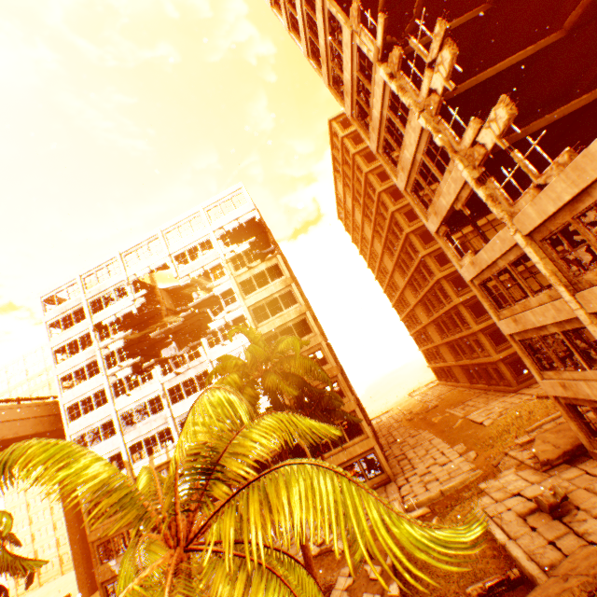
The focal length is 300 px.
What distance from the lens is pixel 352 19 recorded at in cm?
1338

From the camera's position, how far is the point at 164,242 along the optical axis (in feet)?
101

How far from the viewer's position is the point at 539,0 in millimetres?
13516

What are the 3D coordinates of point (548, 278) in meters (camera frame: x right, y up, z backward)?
(8.24, 0.66, -9.82)

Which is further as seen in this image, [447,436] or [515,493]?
[447,436]

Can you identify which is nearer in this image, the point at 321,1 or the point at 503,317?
the point at 503,317

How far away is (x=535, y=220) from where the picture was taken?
365 inches

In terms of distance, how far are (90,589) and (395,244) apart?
51.7 metres

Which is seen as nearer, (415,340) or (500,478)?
(500,478)

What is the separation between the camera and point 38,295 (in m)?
32.1

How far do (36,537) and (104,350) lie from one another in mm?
61568

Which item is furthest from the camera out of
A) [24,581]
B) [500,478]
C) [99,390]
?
[24,581]

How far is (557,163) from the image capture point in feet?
25.8

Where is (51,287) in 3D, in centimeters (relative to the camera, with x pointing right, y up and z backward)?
(-2653, 115, -3209)

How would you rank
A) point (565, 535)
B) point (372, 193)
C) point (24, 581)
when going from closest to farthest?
1. point (565, 535)
2. point (372, 193)
3. point (24, 581)

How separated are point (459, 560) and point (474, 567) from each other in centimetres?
1048

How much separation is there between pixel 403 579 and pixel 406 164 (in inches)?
718

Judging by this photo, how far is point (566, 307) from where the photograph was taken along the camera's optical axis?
32.2 feet

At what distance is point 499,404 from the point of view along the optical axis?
85.5ft

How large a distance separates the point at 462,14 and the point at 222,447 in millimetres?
22949

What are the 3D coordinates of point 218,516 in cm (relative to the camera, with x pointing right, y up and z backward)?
(-107, -293, -402)

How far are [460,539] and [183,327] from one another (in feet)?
111

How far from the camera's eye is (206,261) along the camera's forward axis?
29594mm
